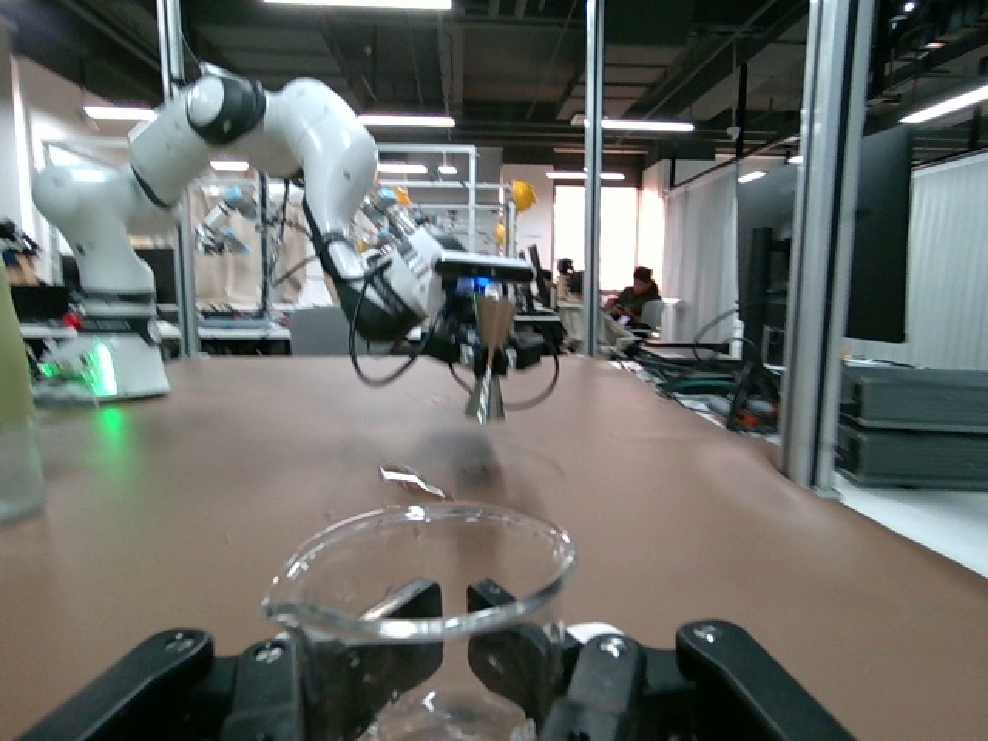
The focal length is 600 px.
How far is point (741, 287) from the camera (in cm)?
121.8
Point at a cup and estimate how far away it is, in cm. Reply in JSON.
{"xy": [457, 670], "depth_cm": 9.3}
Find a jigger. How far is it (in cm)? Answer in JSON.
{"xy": [496, 312], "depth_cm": 57.5}
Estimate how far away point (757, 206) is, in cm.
124.4
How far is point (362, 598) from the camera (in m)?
0.12
